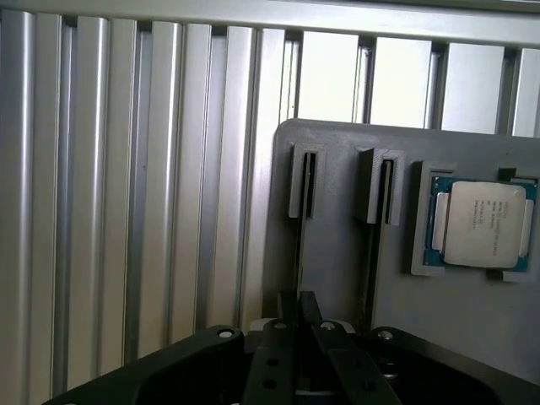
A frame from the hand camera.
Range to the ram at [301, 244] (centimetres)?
15.8 centimetres
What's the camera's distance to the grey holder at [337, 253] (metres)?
0.175 metres
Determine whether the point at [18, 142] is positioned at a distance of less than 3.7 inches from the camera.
no
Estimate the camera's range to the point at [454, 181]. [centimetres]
16.1 centimetres
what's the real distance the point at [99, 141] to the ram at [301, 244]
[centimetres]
12.3 centimetres
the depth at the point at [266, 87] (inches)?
7.1 inches
